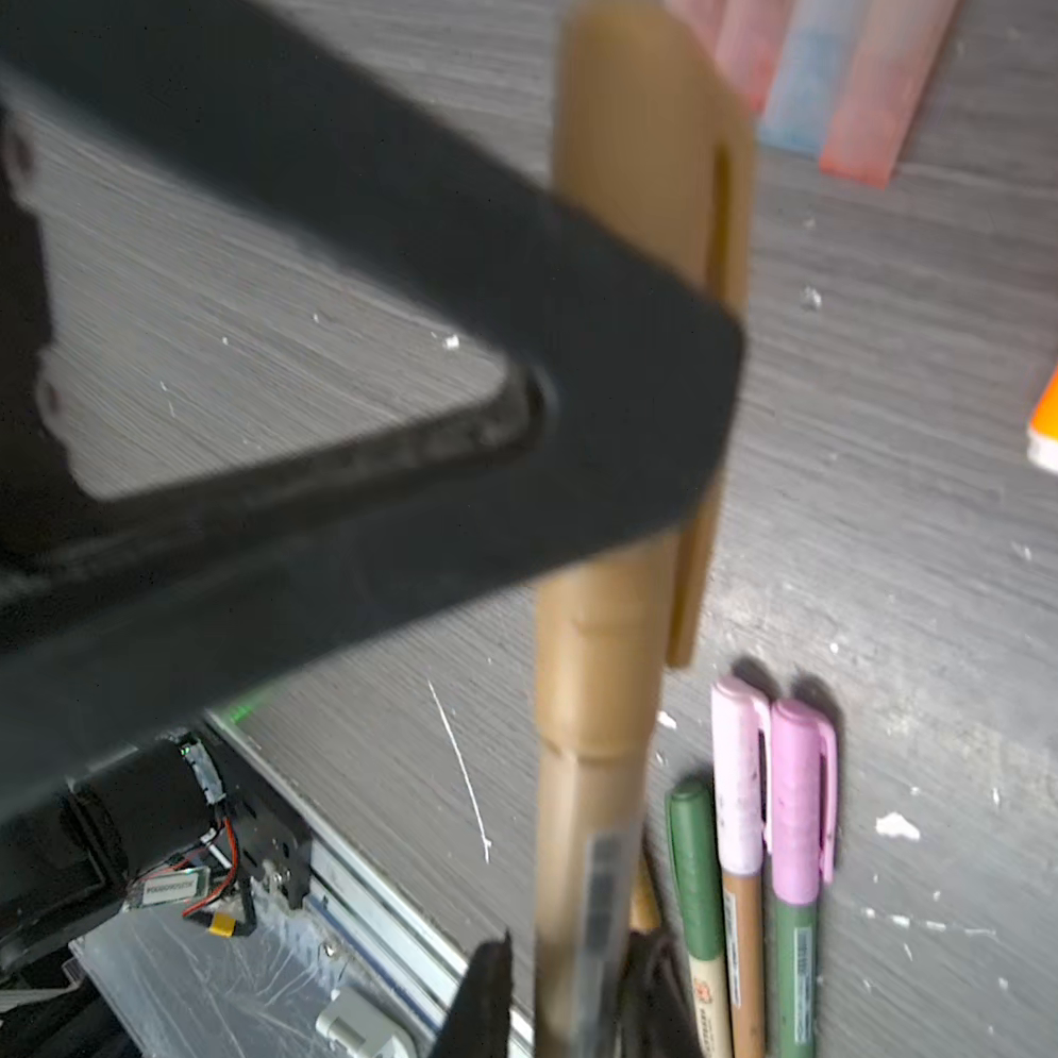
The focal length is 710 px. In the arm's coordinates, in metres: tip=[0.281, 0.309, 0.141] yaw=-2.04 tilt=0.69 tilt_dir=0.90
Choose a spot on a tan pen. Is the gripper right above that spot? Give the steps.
Tan pen: pixel (587, 807)
Going straight down, the gripper lands at: (564, 977)
Offset right in the image ≈ 0.007 m
Offset up in the image ≈ 0.032 m
Image right, in the arm's axes = (cos(yaw), sin(yaw)) = (cos(-2.04), sin(-2.04)) = (-0.452, -0.892)
Image up, in the arm's axes = (-sin(yaw), cos(yaw)) = (0.892, -0.452)
Move = offset right × image right + offset up × image up = 0.007 × (-0.452, -0.892) + 0.032 × (0.892, -0.452) = (0.025, -0.021) m
New position = tip + move = (0.281, 0.309) + (0.025, -0.021) = (0.306, 0.288) m
Distance to move = √(0.025² + (-0.021)²) = 0.033 m
Lined up (within 0.02 m)? 0.033 ≥ 0.02, so no
